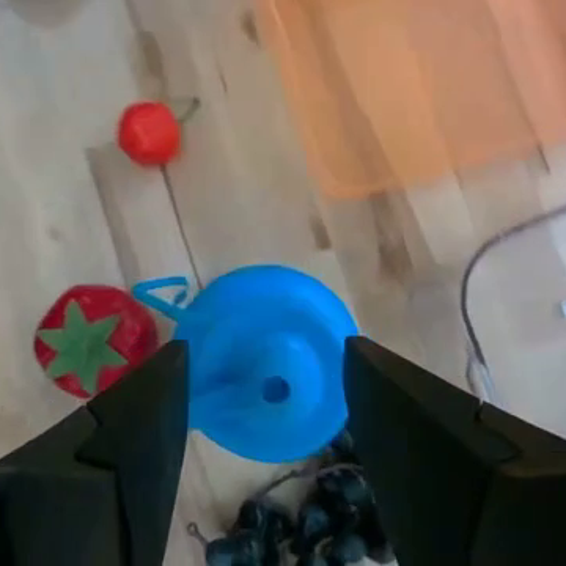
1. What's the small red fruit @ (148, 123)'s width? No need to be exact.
Around 0.04 m.
